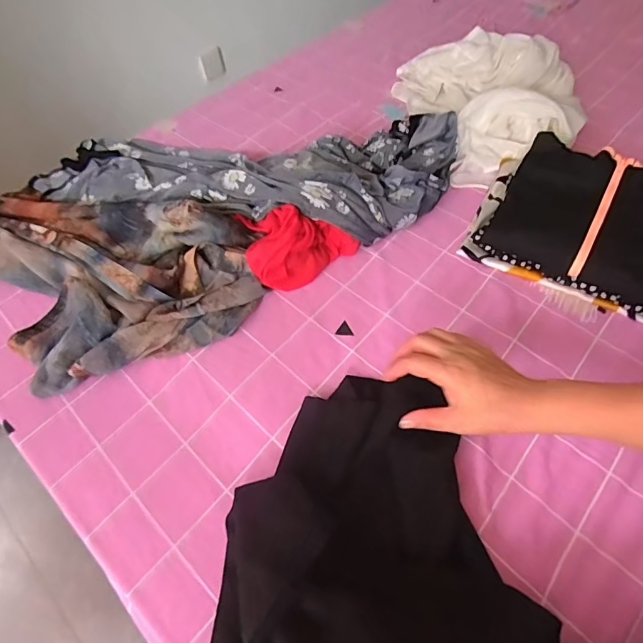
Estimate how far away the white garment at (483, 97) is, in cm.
84.6
